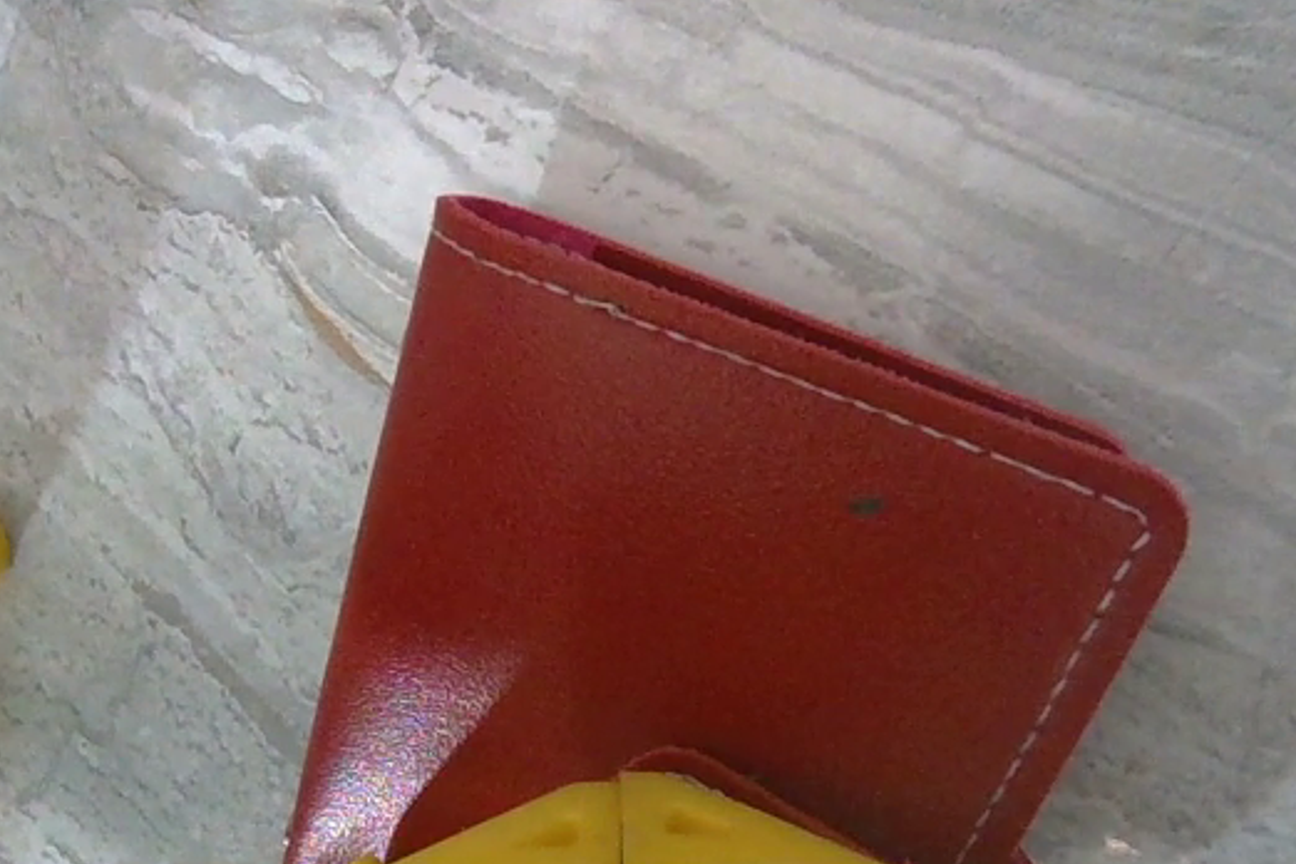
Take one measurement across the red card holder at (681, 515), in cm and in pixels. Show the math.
Real span ≈ 7.6 cm
Opposite edges: (356, 544), (1088, 718)
Span in pixels = √((1088 − 356)² + (718 − 544)²) = 752 px
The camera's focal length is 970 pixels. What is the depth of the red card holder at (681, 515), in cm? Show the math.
Depth = focal length × real span / span in pixels = 970 × 7.6 / 752 = 9.8 cm
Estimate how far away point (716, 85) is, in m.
0.10
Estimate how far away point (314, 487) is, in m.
0.13
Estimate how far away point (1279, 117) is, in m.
0.08
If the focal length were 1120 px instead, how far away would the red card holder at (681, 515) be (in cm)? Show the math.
Depth = focal length × real span / span in pixels = 1120 × 7.6 / 752 = 11.3 cm
